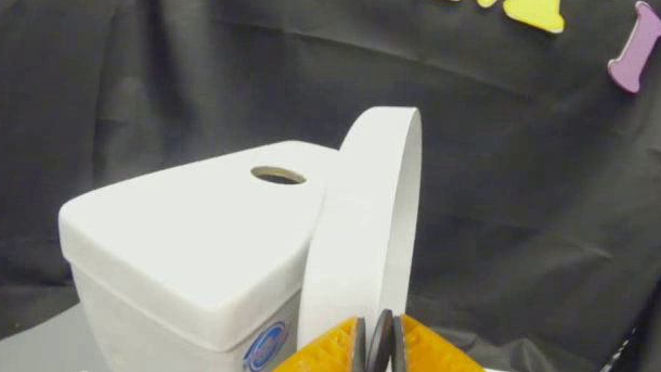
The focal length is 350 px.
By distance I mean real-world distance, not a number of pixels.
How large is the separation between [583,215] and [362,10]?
0.875 m

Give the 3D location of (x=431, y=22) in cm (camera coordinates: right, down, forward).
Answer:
(23.1, -45.6, 73.1)

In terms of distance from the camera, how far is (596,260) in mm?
794

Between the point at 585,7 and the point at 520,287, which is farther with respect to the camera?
the point at 520,287

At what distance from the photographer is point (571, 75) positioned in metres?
0.688

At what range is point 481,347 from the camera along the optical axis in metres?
1.026

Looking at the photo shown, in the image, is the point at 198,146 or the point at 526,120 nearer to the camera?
the point at 526,120

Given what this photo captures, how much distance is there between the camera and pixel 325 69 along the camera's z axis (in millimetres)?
831

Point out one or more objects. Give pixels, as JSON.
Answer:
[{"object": "toilet lid", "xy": [363, 223]}]

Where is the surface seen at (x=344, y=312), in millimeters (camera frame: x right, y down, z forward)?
(4, 62, 140)

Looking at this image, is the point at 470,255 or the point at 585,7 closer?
the point at 585,7

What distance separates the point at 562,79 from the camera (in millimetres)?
699

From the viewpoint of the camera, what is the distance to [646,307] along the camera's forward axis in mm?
709

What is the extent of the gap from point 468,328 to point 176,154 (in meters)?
1.128

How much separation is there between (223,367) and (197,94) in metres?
0.892

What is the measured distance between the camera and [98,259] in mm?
149

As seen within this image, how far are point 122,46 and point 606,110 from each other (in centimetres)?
138.1

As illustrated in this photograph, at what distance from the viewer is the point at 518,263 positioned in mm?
904
